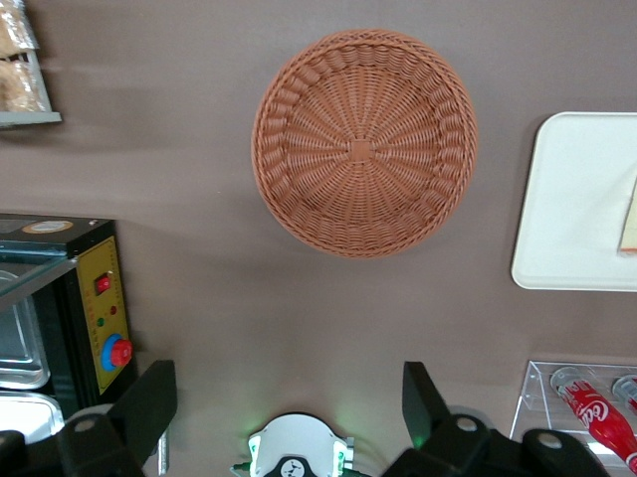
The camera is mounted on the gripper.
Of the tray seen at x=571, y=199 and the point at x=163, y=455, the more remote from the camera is the point at x=163, y=455.
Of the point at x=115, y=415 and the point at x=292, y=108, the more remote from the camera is the point at x=292, y=108.
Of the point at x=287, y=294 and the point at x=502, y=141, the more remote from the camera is the point at x=287, y=294.
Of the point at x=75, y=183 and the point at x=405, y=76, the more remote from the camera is the point at x=75, y=183.
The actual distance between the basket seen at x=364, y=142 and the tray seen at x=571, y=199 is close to 0.318 m.
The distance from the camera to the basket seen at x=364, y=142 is 0.540 m.
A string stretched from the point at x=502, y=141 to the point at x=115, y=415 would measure 0.568 m.
